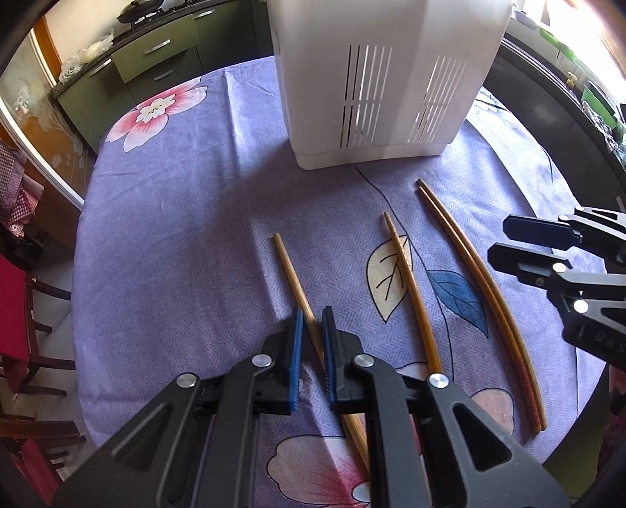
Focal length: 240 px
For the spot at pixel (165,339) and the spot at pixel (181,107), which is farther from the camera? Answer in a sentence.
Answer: That's the spot at pixel (181,107).
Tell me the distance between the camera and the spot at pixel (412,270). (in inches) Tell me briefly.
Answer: 5.5 inches, roughly.
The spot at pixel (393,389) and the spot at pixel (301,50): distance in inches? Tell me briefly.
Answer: Best guess: 5.5 inches.
